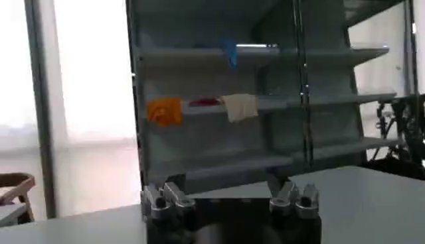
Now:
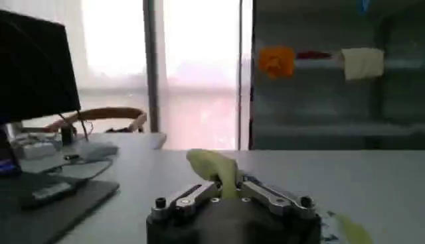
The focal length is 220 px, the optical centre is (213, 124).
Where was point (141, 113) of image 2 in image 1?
[26, 177]
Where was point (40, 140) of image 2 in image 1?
out of view
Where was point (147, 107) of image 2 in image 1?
[39, 169]
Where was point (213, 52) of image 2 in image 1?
[114, 104]
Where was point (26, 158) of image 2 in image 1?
out of view
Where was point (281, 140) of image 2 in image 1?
[190, 185]
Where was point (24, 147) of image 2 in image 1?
out of view
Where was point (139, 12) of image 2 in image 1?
[25, 67]
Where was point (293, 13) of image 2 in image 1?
[182, 67]
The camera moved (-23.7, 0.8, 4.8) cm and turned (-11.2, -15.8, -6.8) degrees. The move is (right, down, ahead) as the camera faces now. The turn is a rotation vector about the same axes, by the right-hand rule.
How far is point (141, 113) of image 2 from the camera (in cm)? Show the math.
Same point in image 1: (26, 177)
Lens distortion: small
Corrected for the turn = (26, 177) rotated by (11.2, 15.8, 6.8) degrees = (113, 113)
Parallax in x = 113 - 141 = -28 px
Pixels from centre = 113 - 213 = -100 px
Depth = (focal length × move right - pixels from centre × move ahead) / parallax = (220 × (-23.7) - (-100) × 4.8) / (-28) = (-5214 - (-480)) / (-28) = -4734 / (-28) = 169.1 cm
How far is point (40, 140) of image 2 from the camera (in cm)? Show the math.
Same point in image 1: out of view, so can't triangulate
Depth ≈ 68.7 cm
